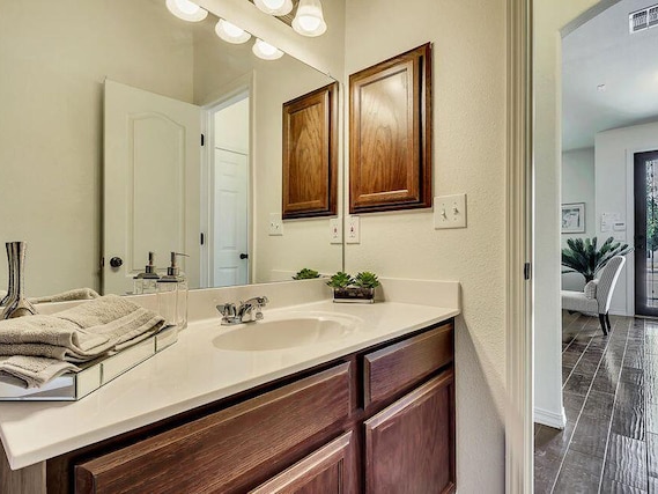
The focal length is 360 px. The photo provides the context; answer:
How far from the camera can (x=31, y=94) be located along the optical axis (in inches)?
34.6

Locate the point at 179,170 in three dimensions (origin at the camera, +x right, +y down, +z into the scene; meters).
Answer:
(-0.48, -0.25, 1.17)

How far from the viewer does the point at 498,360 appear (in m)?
1.22

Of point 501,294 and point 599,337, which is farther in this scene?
point 599,337

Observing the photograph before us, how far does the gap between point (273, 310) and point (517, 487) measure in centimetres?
103

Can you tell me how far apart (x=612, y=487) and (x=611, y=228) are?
14.8 feet

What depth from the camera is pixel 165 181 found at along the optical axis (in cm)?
113

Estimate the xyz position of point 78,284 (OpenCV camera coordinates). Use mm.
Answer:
(-643, 95, 940)

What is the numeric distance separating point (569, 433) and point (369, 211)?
1625 mm

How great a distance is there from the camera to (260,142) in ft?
4.79

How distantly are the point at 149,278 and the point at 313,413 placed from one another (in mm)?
614

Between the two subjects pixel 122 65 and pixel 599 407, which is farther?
pixel 599 407

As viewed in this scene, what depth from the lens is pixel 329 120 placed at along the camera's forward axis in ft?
5.46

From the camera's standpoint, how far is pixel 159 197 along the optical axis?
1115mm

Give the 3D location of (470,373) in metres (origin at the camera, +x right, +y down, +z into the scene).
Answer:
(0.51, 0.45, 1.28)

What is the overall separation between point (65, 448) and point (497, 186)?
4.14 ft

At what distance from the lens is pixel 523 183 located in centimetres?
117

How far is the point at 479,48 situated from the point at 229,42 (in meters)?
0.89

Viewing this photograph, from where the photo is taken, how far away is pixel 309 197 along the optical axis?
162cm

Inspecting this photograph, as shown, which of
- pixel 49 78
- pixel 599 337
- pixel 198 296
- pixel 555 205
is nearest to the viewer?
pixel 49 78

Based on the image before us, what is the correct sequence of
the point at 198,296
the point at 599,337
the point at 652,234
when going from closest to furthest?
the point at 198,296 → the point at 599,337 → the point at 652,234

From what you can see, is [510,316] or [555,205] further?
[555,205]

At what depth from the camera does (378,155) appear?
1517mm
